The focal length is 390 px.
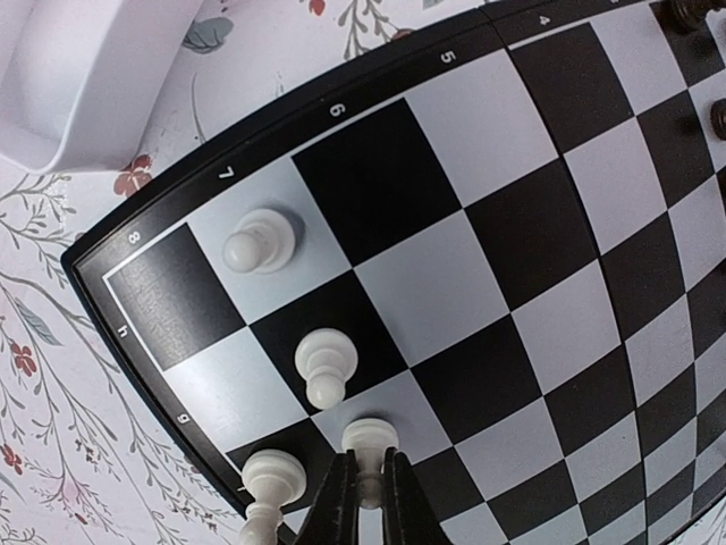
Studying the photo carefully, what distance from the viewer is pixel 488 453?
10.9cm

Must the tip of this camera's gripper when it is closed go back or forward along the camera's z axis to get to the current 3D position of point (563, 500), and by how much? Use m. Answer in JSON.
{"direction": "forward", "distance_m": 0.024}

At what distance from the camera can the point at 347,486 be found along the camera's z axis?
76 mm

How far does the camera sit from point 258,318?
9.7 centimetres

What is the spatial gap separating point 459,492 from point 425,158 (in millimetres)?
105

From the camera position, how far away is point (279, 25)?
0.320 ft

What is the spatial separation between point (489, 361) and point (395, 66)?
82mm

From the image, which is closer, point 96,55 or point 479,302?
point 96,55

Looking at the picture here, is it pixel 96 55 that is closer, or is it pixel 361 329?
pixel 96 55

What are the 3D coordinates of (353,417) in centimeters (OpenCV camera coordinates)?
(-0.3, 4.2, 10.4)

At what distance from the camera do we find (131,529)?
13.3 centimetres

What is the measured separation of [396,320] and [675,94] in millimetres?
118

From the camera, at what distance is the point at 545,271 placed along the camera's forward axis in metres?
0.10

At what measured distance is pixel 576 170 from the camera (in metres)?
0.09

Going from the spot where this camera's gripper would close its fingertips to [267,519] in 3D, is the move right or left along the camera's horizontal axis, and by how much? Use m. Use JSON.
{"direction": "left", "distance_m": 0.026}

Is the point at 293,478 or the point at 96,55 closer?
the point at 96,55

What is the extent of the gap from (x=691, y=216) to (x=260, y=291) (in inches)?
5.45

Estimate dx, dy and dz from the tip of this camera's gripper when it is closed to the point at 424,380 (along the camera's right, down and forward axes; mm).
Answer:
(15, -22, 9)

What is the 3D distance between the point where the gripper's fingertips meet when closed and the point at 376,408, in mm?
17

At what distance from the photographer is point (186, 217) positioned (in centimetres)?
9.1

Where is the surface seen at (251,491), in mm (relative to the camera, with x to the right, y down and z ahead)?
(-33, 63, 95)

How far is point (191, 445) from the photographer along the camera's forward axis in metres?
0.10

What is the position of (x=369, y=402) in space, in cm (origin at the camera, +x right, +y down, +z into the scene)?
(0.1, 3.7, 10.3)

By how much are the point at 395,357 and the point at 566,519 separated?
0.11 metres

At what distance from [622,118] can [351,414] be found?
0.12 m
